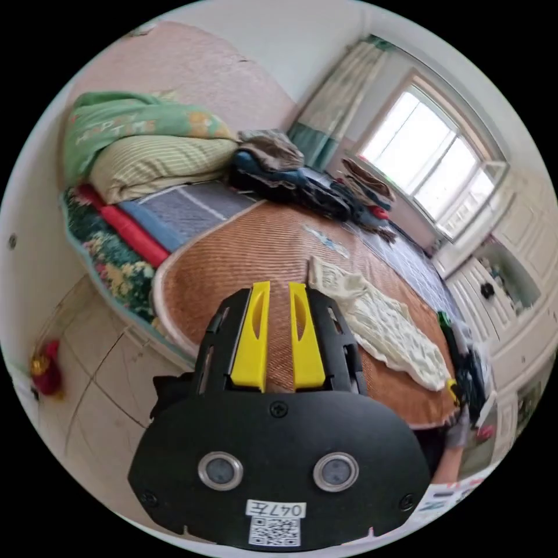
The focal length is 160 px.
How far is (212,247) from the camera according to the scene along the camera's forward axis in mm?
345

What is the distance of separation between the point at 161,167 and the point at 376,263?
39.52 inches

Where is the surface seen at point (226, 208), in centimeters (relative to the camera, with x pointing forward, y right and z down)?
(47.1, -17.2, -23.8)

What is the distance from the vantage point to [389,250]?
1.14m

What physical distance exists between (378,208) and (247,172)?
931 mm

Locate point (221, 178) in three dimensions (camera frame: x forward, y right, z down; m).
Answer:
(0.584, -0.252, -0.446)

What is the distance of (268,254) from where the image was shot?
41.2cm

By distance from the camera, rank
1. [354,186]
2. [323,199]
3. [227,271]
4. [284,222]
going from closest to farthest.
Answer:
[227,271] → [284,222] → [323,199] → [354,186]

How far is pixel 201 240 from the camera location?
34.1cm

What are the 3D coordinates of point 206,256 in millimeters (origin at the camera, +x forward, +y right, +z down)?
(324, -158, -58)

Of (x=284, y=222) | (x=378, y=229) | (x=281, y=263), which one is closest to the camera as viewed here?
(x=281, y=263)

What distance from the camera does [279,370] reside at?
0.27 m

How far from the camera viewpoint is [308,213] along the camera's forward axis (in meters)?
0.72

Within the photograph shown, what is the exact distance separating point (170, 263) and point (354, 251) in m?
0.71

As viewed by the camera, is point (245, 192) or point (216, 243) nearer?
point (216, 243)

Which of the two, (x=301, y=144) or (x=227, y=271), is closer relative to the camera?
(x=227, y=271)

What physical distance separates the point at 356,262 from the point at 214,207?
57.8 centimetres

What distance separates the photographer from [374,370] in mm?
339

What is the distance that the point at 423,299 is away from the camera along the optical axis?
0.94 metres

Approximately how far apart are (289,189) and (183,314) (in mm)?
606

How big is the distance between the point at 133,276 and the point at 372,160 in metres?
3.27

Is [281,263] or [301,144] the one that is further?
[301,144]

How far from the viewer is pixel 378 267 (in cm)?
76.4
